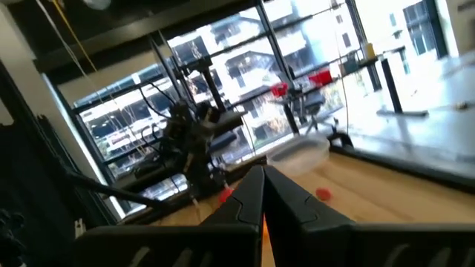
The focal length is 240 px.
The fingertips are 23.2 centimetres off the tabletop.
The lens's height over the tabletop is 27.5 centimetres.
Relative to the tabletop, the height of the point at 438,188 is 0.0 centimetres.
